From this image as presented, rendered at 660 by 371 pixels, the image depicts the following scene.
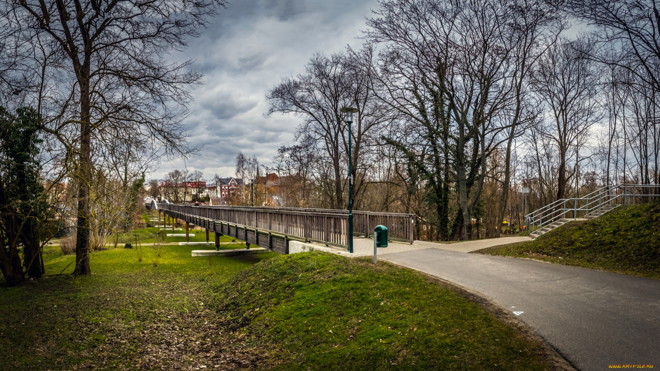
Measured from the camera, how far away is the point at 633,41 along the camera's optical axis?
1112cm

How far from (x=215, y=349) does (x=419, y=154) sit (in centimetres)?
1802

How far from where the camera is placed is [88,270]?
12008 mm

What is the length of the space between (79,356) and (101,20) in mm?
9871

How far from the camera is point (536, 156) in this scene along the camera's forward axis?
97.8 feet

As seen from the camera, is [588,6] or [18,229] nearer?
[18,229]

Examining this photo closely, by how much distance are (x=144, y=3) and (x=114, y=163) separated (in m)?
5.17

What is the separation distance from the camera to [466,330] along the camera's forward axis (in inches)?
214

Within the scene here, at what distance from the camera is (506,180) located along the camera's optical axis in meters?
20.6

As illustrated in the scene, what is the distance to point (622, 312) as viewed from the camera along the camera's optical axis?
5.82 metres

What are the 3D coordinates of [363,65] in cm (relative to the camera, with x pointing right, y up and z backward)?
(206, 747, -2166)

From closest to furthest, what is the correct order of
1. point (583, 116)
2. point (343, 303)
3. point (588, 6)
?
point (343, 303), point (588, 6), point (583, 116)

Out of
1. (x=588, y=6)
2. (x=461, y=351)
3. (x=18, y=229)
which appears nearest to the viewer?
(x=461, y=351)

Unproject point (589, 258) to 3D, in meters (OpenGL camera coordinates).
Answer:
(7.75, -2.19, -10.45)

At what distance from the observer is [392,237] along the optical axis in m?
14.7

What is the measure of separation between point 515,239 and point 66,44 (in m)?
18.2

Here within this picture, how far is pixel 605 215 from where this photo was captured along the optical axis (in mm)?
13391

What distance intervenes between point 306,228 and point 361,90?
15.1 m

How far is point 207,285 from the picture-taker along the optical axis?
1352 centimetres

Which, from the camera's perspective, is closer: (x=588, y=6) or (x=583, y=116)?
(x=588, y=6)

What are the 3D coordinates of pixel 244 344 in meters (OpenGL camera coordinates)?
(-1.73, -3.23, -7.09)

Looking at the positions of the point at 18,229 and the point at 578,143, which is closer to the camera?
the point at 18,229

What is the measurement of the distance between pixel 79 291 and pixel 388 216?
414 inches
